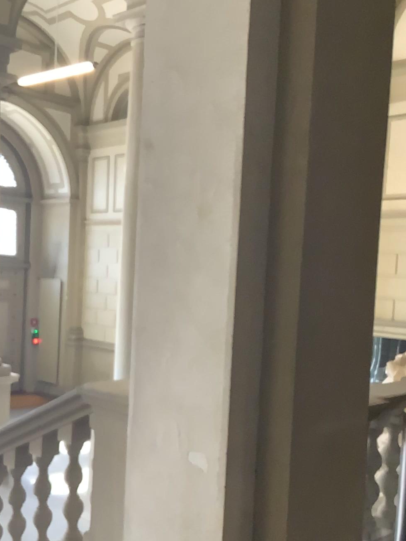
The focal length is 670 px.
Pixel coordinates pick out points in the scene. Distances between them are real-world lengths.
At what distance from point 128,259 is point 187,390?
0.59 metres

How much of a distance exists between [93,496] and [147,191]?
4.90ft

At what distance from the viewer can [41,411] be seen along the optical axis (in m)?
3.64

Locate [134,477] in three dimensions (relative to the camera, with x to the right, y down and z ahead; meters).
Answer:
(-0.28, 0.84, 2.66)

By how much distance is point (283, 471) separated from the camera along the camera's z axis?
2.39 m

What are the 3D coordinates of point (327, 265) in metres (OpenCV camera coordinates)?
(0.47, -0.02, 2.50)

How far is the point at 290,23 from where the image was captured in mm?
2446

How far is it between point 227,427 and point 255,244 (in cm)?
67

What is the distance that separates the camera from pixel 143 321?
2.64 m

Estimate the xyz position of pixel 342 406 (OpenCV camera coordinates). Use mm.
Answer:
(561, 542, 2642)

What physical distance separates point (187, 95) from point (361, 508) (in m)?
1.85

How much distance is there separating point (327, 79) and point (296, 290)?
2.54 feet

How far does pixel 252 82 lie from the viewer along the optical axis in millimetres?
2416

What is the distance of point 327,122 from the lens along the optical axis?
8.10 feet

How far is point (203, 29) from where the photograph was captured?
2484 millimetres

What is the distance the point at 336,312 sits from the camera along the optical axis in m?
2.58

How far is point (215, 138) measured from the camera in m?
2.42
